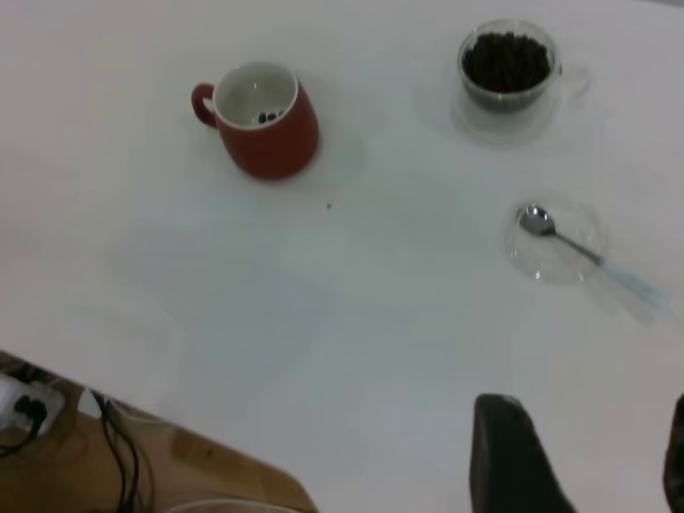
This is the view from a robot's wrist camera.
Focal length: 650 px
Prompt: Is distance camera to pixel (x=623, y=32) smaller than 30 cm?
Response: no

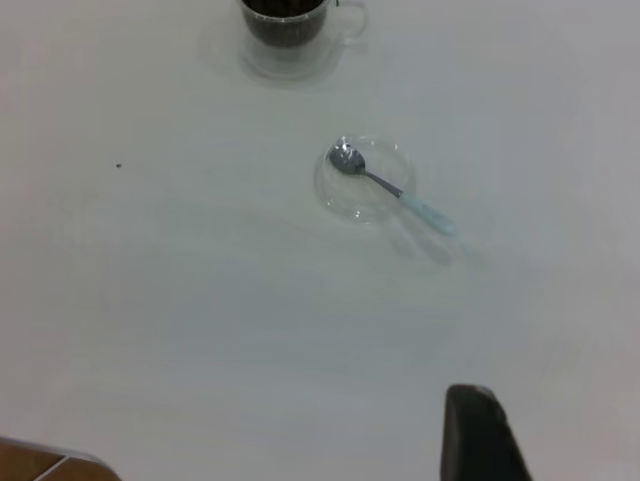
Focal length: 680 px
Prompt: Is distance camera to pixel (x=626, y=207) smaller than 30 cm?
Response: no

